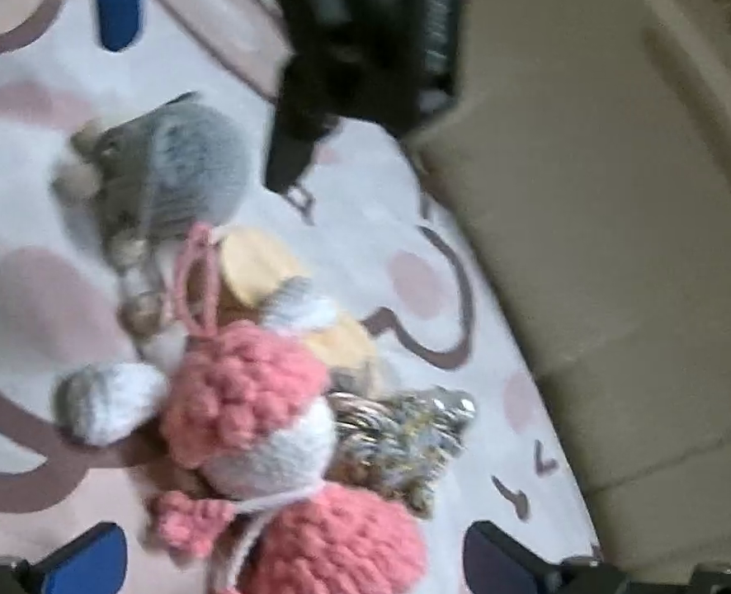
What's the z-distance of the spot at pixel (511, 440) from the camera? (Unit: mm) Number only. 370
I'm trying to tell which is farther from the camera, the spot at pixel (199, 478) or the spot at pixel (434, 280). spot at pixel (434, 280)
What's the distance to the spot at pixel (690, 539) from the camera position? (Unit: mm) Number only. 379
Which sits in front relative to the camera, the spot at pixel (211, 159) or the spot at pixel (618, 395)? spot at pixel (211, 159)
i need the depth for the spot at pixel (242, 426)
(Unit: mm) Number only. 173
